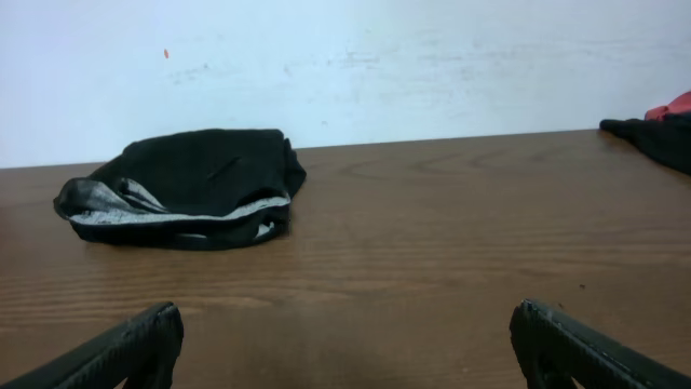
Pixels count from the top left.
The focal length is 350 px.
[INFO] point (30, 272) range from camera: 14 inches
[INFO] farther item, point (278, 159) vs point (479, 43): point (479, 43)
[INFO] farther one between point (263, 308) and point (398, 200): point (398, 200)
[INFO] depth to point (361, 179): 20 inches
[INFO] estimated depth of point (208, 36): 20 inches
